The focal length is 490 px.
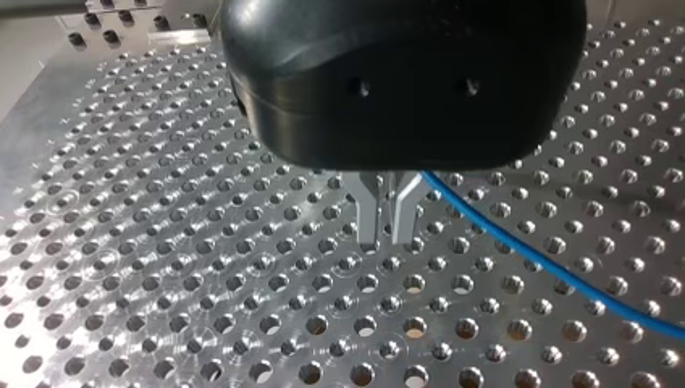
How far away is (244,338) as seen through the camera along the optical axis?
206 millimetres

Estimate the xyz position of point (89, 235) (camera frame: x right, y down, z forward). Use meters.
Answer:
(-0.133, 0.013, 0.253)

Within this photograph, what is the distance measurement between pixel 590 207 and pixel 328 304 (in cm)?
12.8

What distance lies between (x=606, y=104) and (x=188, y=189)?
23.2 centimetres

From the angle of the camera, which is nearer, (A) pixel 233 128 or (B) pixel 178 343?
(B) pixel 178 343

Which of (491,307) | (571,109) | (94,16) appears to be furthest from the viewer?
(94,16)

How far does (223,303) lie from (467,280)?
0.11 meters

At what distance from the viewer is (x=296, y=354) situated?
0.20 m

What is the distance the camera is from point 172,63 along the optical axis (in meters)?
0.34

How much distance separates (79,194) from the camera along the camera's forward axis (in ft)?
0.89

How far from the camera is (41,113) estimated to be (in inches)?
12.86

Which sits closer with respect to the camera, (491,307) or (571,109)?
(491,307)

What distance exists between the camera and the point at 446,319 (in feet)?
0.66

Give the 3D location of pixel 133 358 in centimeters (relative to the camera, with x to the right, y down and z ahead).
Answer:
(-9.0, 6.2, 20.6)

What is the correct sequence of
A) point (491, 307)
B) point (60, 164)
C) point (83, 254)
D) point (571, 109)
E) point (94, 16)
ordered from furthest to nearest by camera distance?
1. point (94, 16)
2. point (60, 164)
3. point (571, 109)
4. point (83, 254)
5. point (491, 307)

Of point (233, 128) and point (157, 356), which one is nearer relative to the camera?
point (157, 356)

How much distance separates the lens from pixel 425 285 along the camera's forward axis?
0.21 meters

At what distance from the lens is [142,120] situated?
30.7cm

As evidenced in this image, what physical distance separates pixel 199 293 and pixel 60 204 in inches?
4.31

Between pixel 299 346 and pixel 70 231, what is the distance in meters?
0.14

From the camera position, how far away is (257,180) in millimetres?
263

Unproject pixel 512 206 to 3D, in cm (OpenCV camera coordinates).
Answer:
(7.8, -0.1, 23.1)

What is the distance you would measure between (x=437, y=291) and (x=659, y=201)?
112 millimetres
